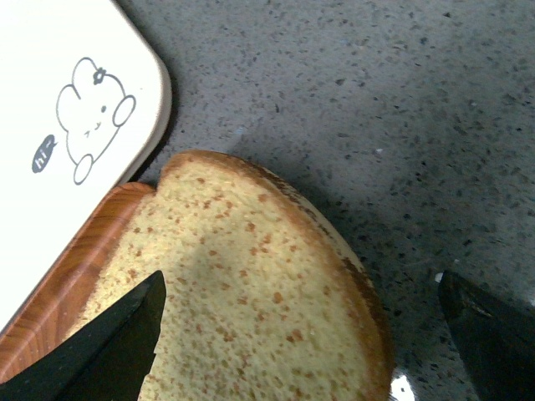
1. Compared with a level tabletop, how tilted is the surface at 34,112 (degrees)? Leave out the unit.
1
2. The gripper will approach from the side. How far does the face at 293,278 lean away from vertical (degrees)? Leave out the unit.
83
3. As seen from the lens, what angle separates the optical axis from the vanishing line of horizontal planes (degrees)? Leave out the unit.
60
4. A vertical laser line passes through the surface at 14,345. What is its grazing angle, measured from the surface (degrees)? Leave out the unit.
55
